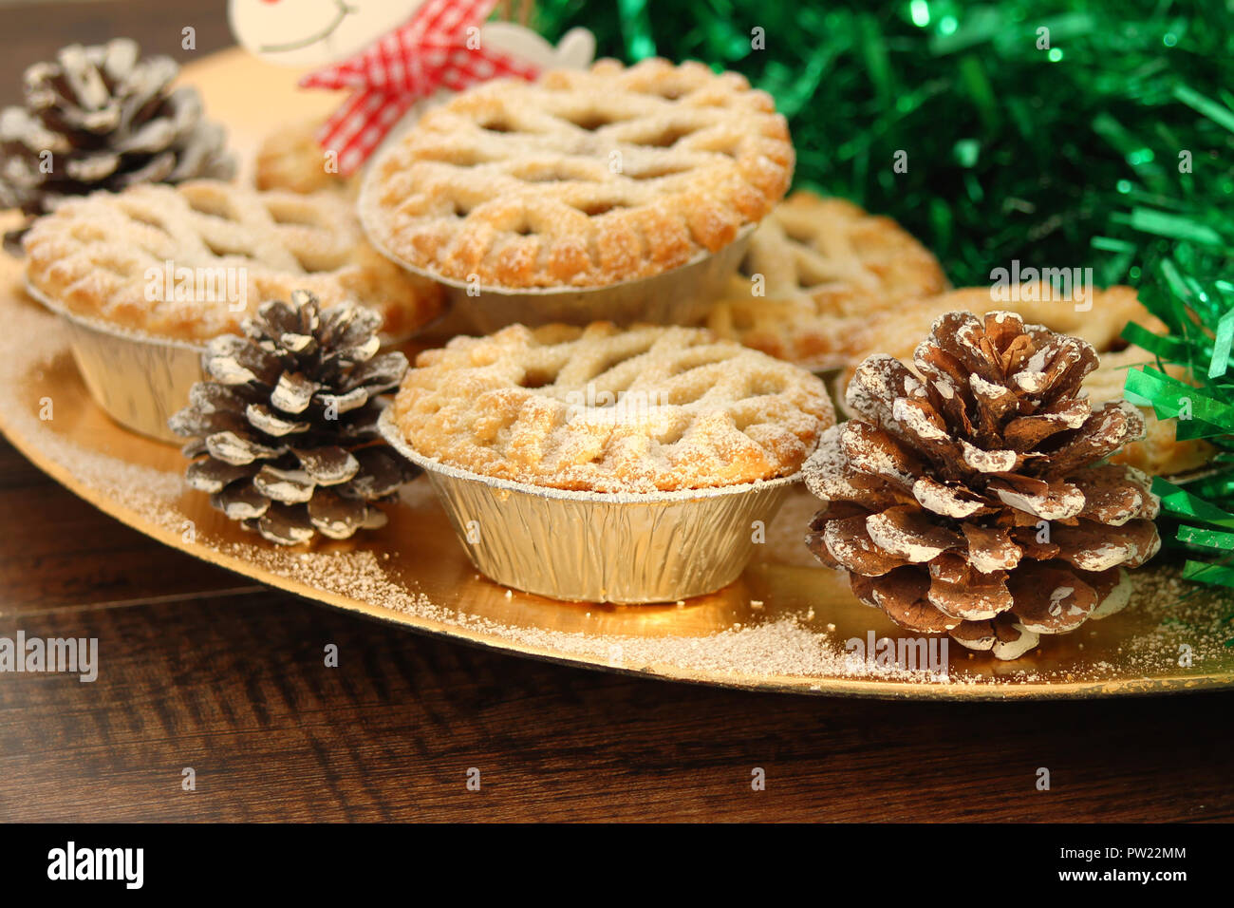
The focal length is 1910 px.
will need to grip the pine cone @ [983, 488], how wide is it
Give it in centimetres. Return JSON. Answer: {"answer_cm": 4.9}
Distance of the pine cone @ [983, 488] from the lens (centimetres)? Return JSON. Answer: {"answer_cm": 27.5}
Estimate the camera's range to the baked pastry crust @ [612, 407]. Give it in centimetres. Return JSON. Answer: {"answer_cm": 30.5}
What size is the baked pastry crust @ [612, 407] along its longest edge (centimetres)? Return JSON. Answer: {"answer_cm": 7.0}
